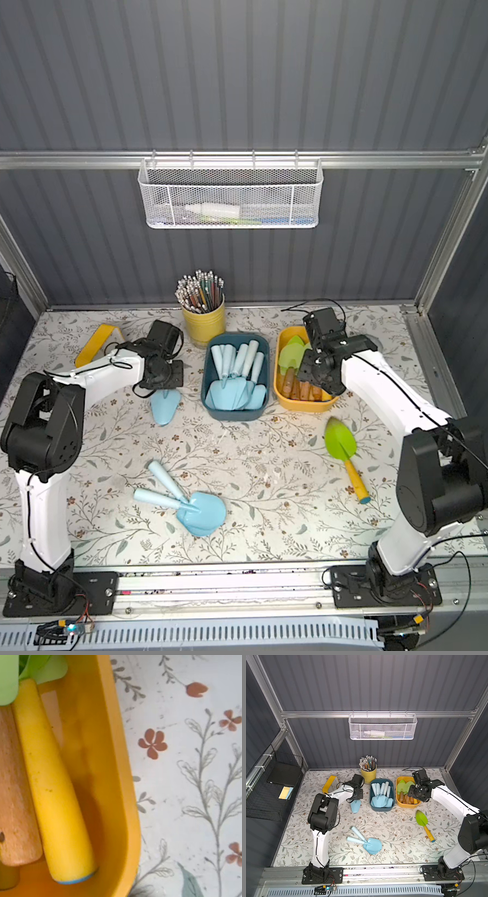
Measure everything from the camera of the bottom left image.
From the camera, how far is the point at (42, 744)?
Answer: Approx. 6.6 inches.
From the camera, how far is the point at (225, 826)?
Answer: Approx. 9.6 inches.
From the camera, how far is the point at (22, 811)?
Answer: Approx. 6.3 inches.
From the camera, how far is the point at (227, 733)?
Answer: Approx. 9.5 inches.
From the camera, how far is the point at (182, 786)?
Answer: Approx. 9.3 inches.
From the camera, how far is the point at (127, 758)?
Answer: Approx. 6.3 inches.
